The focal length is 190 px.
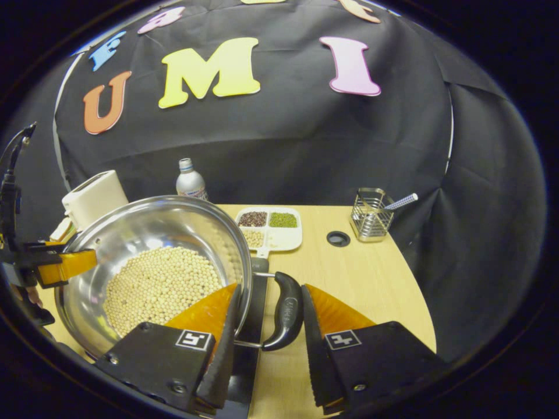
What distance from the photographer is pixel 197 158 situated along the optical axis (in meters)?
0.579

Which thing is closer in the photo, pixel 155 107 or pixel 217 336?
pixel 217 336

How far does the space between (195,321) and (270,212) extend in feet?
1.341

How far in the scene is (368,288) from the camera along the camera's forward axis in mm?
265

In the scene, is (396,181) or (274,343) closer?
(274,343)

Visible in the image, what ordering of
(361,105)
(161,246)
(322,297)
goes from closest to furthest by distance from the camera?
(322,297), (161,246), (361,105)

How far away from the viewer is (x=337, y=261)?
33.0 cm

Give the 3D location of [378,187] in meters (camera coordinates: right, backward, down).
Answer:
(0.354, -0.595, -0.089)

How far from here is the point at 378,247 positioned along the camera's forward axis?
0.356 m

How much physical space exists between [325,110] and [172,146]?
53.1cm

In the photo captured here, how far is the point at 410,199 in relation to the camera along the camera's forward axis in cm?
27.8

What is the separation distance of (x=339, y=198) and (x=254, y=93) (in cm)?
48.8

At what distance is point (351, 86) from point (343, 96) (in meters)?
0.054

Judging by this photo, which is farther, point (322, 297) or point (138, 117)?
point (138, 117)

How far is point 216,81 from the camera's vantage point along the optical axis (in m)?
0.449

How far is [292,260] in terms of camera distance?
13.30 inches

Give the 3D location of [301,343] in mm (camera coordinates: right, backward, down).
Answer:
(34, -184, 198)

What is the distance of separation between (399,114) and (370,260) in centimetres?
53.7

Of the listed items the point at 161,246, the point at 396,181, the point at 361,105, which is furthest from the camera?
the point at 396,181

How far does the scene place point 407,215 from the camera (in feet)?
2.069

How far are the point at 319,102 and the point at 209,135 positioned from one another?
1.210 feet

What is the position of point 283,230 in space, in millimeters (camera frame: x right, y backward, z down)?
(9, -409, 53)

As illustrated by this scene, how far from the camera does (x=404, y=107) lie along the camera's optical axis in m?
0.428
